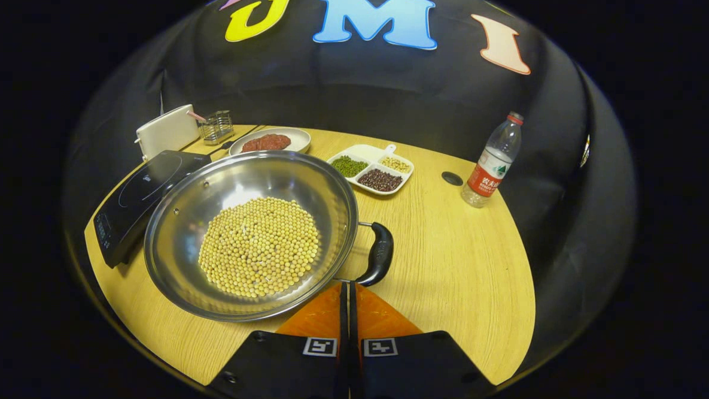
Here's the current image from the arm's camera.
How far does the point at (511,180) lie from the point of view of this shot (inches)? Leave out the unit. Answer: 20.0
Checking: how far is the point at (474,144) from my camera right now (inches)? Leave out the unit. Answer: 19.8
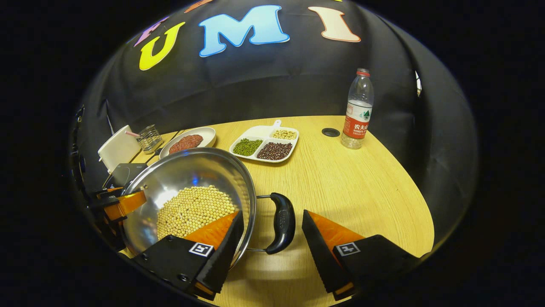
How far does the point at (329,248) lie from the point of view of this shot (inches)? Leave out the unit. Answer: 2.8
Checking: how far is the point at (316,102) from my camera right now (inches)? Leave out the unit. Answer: 19.5
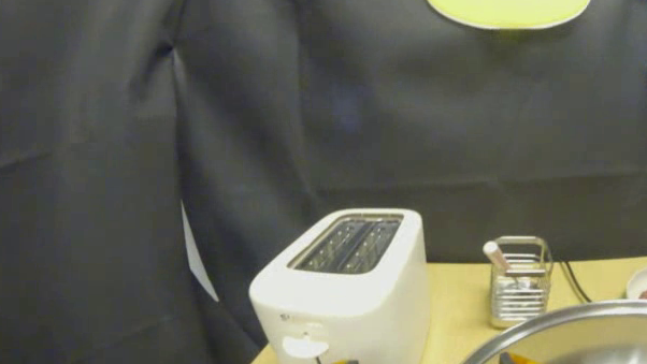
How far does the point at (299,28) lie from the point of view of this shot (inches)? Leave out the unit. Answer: 24.2
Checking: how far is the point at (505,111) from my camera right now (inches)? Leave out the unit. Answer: 19.9
